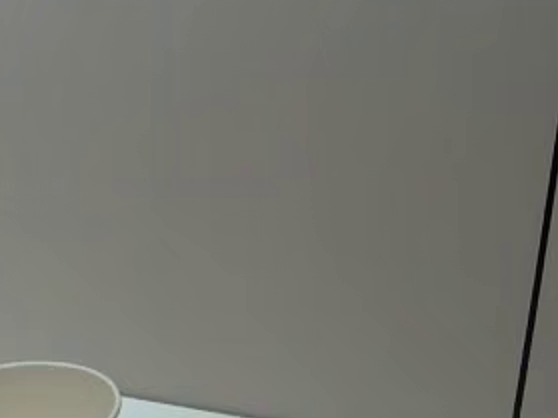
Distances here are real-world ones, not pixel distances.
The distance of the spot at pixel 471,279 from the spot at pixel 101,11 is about 284 millimeters.
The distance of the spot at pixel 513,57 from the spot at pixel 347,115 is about 98 millimeters.
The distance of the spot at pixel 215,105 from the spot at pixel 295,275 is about 121 millimeters.
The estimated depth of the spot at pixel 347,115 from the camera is 481 millimeters.
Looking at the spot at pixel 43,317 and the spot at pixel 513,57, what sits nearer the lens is the spot at pixel 513,57.
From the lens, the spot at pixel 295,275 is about 518 millimeters away.
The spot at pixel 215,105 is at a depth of 499 millimeters.
